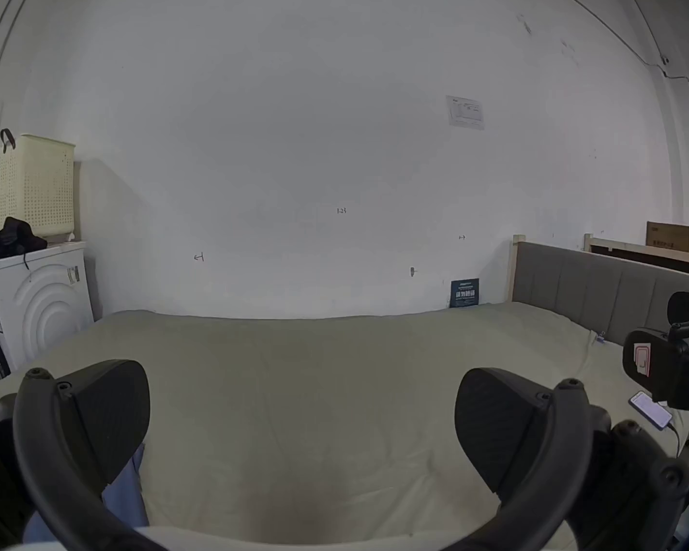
Out of pixel (x=536, y=234) and pixel (x=339, y=215), the one further from the camera is pixel (x=536, y=234).
Between pixel (x=383, y=303) and pixel (x=294, y=160), the one that lies farther from the camera is pixel (x=383, y=303).
The range from the camera to pixel (x=366, y=186) is 116.0 cm.
From the viewpoint of this photo, pixel (x=388, y=64) is 104.5 cm away.
The z-distance from the camera to pixel (x=306, y=248) is 117.6 cm.
